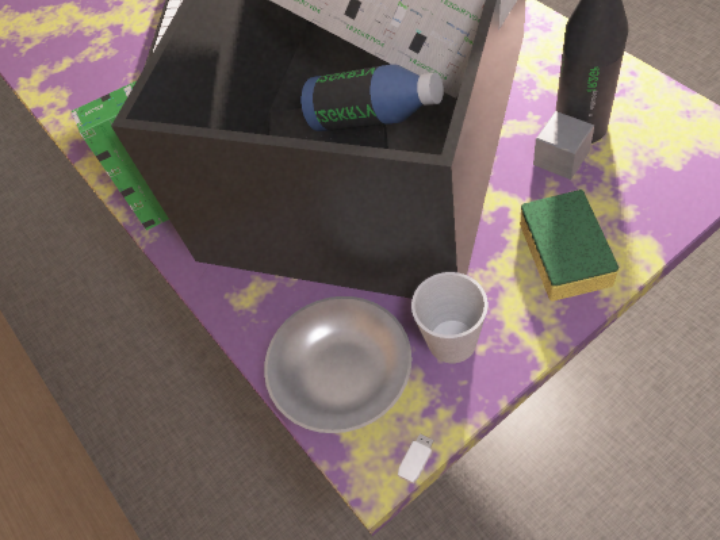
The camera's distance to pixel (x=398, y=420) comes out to 26.8 inches.
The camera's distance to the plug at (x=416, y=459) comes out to 25.6 inches.
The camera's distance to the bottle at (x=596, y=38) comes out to 27.6 inches.
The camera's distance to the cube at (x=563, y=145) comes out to 30.3 inches.
